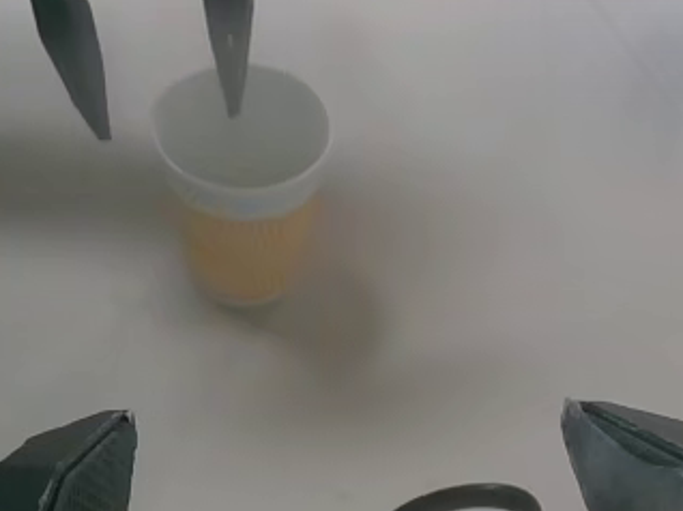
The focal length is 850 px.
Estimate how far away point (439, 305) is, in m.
0.38
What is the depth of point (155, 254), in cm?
39.6
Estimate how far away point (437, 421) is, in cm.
35.5
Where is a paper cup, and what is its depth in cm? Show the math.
Position in the image: (265, 224)
Edge pixels: (178, 201), (320, 164)
Size in pixels = sqrt((320 - 178)**2 + (201 - 164)**2) = 147 px
Actual size ~ 5.8 cm
Depth = focal length * actual size / size in pixels = 850 * 5.8 / 147 = 33.5 cm
